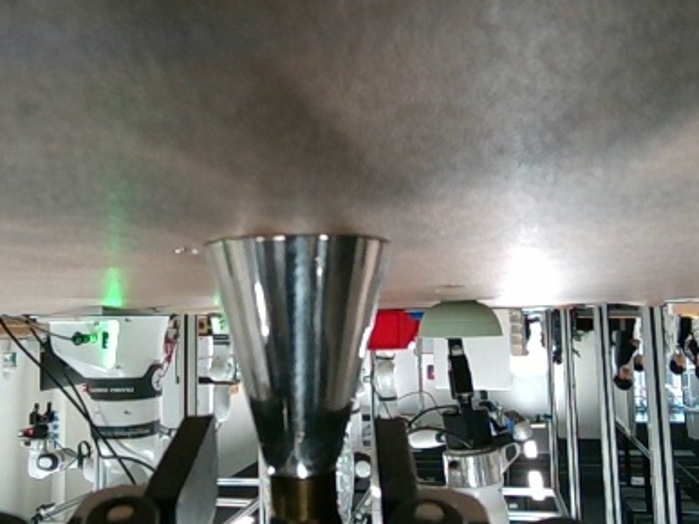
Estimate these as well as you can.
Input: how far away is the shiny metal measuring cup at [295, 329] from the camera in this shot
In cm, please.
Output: Looks like 14 centimetres.
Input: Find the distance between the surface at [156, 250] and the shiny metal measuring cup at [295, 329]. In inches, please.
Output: Just about 2 inches.
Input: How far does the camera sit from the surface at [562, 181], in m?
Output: That's 0.10 metres.
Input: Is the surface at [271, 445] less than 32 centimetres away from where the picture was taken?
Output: Yes.
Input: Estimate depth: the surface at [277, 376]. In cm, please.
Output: Maybe 14 centimetres.
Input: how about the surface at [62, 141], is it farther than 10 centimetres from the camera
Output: No.
